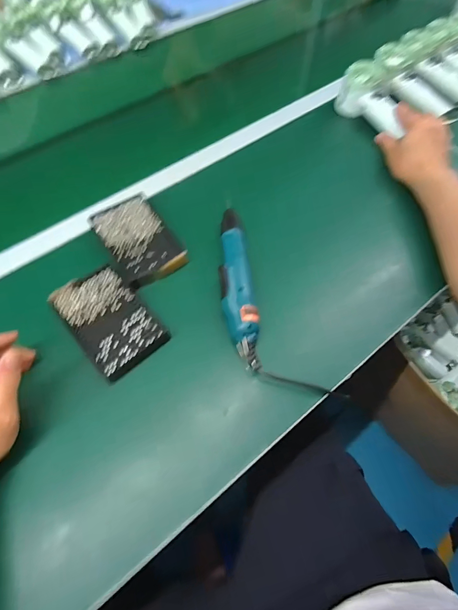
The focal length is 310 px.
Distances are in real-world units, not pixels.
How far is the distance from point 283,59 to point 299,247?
37.59 inches

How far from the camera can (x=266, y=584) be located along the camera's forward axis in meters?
0.455

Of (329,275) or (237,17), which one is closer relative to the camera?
(329,275)

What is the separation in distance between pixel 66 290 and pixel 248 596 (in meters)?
0.494

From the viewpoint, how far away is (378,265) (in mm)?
454

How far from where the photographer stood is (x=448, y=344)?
32.43 inches

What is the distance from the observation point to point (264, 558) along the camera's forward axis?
472 millimetres

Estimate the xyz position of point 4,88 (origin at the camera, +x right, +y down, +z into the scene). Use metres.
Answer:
(-0.481, -0.465, 0.674)

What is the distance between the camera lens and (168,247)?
0.443 m

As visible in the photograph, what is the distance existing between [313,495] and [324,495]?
1.7 cm

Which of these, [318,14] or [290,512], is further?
[318,14]

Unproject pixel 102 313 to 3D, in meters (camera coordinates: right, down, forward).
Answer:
(-0.160, 0.011, 0.398)

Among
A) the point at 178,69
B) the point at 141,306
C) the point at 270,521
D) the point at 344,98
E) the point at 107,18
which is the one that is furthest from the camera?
the point at 178,69

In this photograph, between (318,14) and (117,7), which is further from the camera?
(318,14)

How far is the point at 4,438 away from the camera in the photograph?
30.2 cm

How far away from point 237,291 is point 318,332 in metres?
0.212

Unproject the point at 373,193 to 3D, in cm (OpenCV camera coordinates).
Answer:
(21.4, -16.6, 46.5)

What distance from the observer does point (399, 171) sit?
0.488 meters

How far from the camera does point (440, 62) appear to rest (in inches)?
24.61

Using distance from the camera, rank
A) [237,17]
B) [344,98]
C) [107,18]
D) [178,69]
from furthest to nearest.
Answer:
[178,69] > [237,17] > [107,18] > [344,98]

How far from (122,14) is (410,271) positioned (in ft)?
2.916

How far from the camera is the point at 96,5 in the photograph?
73.6cm

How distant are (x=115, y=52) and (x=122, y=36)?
4.6 cm
